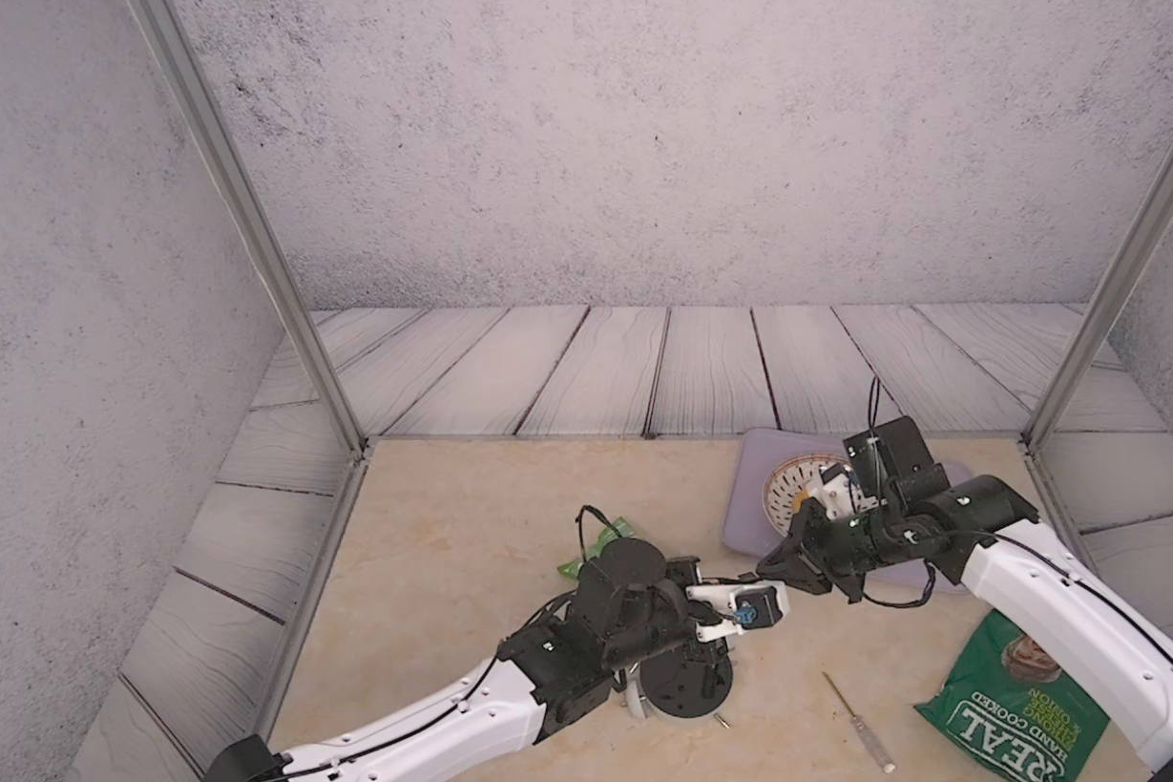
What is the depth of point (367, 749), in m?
0.471
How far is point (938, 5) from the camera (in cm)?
79.2
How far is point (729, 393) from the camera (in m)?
1.205
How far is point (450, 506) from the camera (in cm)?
116.0
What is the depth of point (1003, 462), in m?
1.210
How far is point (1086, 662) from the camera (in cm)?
48.8
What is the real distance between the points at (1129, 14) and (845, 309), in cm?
45.2
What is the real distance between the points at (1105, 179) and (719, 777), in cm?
90.6
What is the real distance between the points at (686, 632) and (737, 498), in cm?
50.3
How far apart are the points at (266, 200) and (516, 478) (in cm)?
52.3
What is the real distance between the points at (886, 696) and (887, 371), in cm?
52.2
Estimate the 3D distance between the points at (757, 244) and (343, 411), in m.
0.724
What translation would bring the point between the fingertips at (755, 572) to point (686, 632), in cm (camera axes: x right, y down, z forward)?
-7.9, 4.3, -11.2
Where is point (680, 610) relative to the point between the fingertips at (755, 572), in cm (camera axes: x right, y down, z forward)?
-8.5, 2.2, -11.5
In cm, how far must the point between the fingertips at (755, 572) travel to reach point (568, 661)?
26.2
